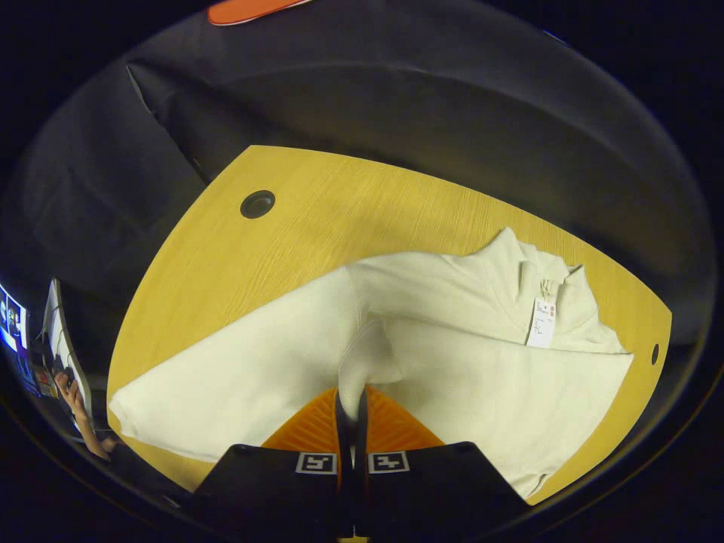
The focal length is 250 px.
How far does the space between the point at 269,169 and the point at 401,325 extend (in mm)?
347

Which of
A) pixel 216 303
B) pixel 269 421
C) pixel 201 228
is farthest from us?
pixel 201 228

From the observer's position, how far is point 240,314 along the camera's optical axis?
0.844ft

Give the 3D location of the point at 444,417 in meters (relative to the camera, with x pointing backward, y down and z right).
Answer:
(-0.178, 0.155, 0.080)

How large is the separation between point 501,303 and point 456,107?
0.266 meters

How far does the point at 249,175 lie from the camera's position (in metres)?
0.353

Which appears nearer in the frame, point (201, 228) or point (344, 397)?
point (344, 397)

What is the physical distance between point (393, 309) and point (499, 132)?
27.9 centimetres

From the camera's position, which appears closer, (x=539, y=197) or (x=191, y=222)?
(x=539, y=197)

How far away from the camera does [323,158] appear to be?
0.352m

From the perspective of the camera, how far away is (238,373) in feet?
0.737

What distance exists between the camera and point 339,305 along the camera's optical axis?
0.252m

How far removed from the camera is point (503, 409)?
0.174 meters

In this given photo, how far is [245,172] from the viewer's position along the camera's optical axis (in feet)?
1.178

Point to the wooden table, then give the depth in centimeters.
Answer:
[289,248], 28.6 centimeters

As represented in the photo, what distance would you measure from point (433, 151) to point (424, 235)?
0.485ft

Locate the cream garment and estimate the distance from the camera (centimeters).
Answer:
(471, 354), 20.8 centimeters

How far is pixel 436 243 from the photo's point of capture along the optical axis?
275 millimetres

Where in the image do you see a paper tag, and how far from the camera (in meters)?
(542, 323), 0.214 meters

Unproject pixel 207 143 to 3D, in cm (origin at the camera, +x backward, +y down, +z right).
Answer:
(-43.3, -37.5, -38.8)
